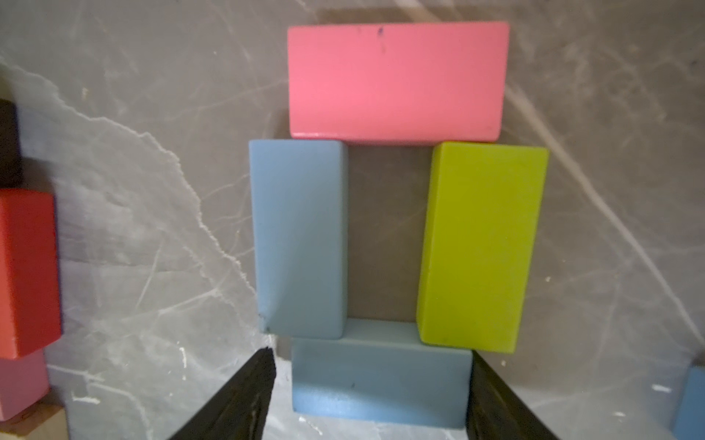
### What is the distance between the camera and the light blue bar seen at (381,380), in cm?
8.6 cm

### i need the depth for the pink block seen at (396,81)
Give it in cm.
6.9 cm

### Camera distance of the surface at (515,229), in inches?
2.9 in

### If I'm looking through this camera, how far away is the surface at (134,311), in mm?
103 mm

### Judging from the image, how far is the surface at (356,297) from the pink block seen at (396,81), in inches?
2.8 in

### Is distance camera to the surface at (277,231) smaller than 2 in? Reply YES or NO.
NO

